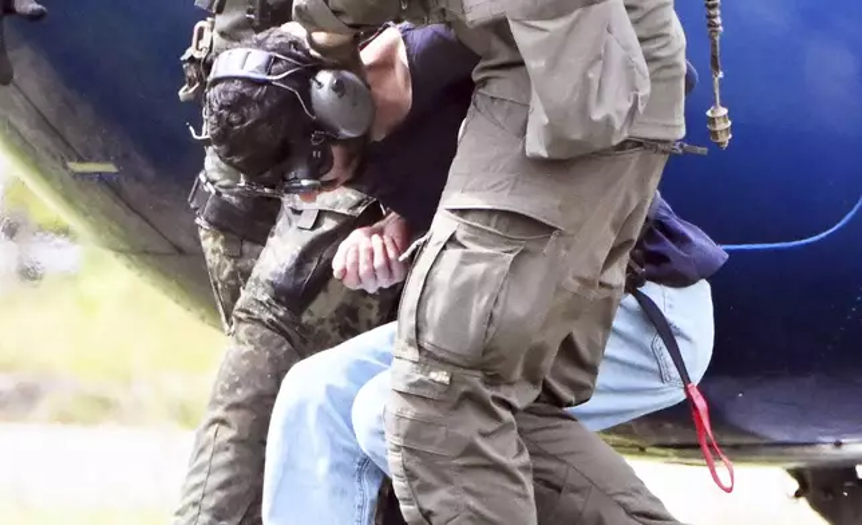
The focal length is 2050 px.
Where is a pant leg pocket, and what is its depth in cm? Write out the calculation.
Position in the image: (477, 291)
Opposite edges: (416, 359), (526, 217)
Size in the image = √((526 - 416)² + (359 - 217)²) = 180 px
Real size ≈ 21.9 cm
Distance from the camera = focal length × real size / size in the image = 2050 × 21.9 / 180 = 249.4 cm
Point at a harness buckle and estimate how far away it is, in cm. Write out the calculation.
Position in the image: (196, 59)
Opposite edges: (186, 101), (206, 19)
Size in the image = √((206 - 186)² + (101 - 19)²) = 84 px
Real size ≈ 12.6 cm
Distance from the camera = focal length × real size / size in the image = 2050 × 12.6 / 84 = 307.5 cm
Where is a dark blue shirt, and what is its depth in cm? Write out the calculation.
Position in the image: (435, 147)
Opposite edges: (406, 118), (711, 273)
Size in the image = √((711 - 406)² + (273 - 118)²) = 342 px
Real size ≈ 47.0 cm
Distance from the camera = focal length × real size / size in the image = 2050 × 47.0 / 342 = 281.7 cm
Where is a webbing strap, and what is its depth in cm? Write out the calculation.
Position in the image: (690, 390)
Opposite edges: (633, 285), (730, 492)
Size in the image = √((730 - 633)² + (492 - 285)²) = 229 px
Real size ≈ 32.4 cm
Distance from the camera = focal length × real size / size in the image = 2050 × 32.4 / 229 = 290.0 cm
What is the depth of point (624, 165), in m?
2.577
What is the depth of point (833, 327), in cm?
307.8
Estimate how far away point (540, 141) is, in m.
2.471
